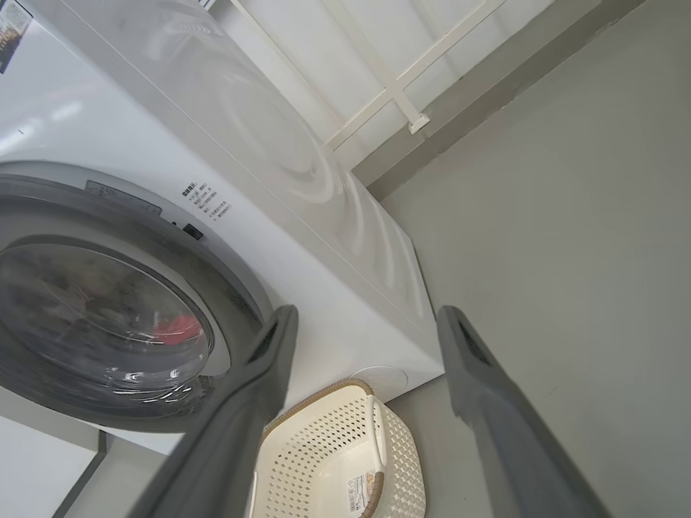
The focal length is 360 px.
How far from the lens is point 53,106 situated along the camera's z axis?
1.159 ft

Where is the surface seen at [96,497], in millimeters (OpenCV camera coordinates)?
(-1045, 998, 1389)

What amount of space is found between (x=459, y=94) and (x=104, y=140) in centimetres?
117.4

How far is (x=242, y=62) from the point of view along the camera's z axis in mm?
688

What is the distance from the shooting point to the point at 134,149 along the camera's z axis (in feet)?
1.235

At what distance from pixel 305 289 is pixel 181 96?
27.2cm

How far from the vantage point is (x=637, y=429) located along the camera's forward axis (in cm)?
38.7

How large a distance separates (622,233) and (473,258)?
0.918 feet

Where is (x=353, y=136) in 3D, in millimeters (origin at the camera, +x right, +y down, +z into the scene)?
(34, -482, 1442)

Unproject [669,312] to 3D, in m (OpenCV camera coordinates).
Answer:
(0.436, 0.071, 0.444)

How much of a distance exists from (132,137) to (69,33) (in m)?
0.096

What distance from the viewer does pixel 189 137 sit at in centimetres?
39.0

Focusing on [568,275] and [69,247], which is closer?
[69,247]

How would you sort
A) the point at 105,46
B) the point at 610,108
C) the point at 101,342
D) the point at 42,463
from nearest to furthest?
1. the point at 105,46
2. the point at 101,342
3. the point at 610,108
4. the point at 42,463

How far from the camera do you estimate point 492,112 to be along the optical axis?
114.8 cm

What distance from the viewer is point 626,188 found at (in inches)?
24.38

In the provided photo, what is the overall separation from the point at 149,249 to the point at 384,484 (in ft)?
1.297

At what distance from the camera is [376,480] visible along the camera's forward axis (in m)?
0.421

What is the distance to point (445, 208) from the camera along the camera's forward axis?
0.997m

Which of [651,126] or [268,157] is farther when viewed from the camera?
[651,126]

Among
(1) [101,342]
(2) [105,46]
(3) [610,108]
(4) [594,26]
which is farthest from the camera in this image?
(4) [594,26]

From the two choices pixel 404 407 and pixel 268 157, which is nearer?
pixel 268 157

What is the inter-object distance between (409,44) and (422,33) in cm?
5.0
